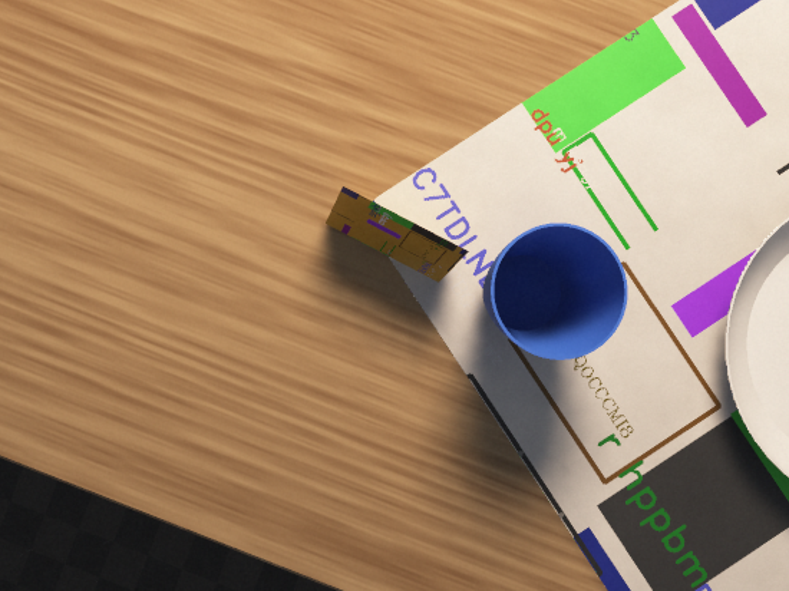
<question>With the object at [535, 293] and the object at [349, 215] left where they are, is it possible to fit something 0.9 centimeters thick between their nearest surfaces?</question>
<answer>yep</answer>
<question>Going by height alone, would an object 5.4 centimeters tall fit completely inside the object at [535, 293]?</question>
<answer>yep</answer>
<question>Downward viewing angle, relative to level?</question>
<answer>about 85°</answer>
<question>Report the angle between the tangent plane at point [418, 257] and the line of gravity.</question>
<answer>about 16°</answer>
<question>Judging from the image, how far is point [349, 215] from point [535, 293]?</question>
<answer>about 13.9 centimeters</answer>
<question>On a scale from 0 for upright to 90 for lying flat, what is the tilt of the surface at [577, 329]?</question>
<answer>about 8°</answer>
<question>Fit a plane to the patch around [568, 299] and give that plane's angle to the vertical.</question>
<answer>about 9°</answer>
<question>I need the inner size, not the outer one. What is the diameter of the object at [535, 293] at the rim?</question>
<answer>about 7.6 centimeters</answer>
